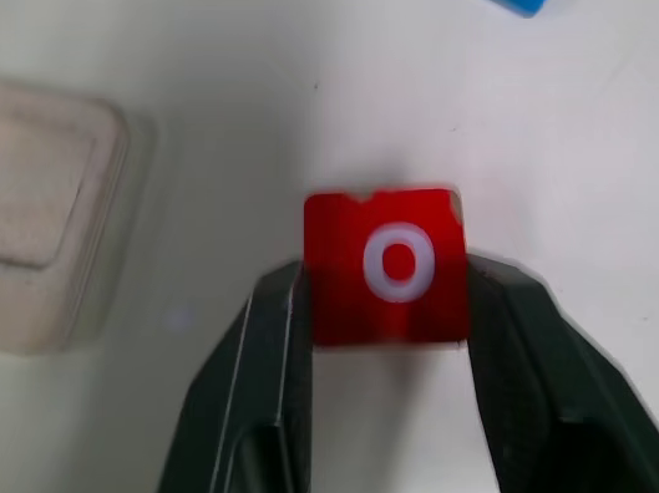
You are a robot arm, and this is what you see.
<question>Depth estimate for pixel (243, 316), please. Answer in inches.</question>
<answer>approx. 2.9 in</answer>
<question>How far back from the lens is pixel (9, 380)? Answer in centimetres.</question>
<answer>approx. 12.3 cm</answer>
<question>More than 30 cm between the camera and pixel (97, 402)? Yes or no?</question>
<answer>no</answer>
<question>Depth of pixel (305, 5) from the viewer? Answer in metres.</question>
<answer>approx. 0.142 m</answer>
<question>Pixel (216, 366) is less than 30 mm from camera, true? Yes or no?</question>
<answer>no</answer>
